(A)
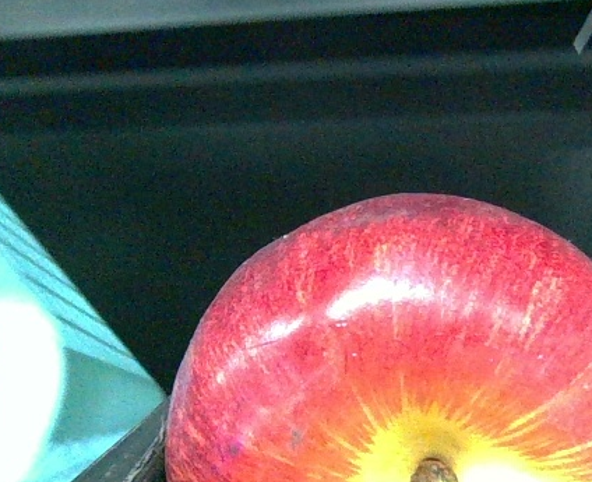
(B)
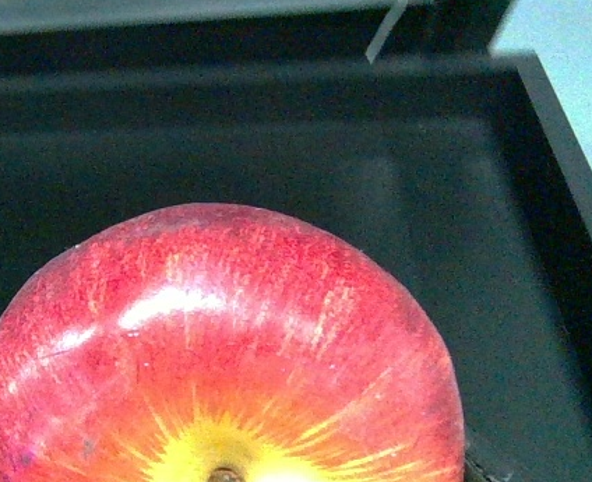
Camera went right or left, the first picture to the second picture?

Right.

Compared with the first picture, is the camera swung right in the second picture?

Yes.

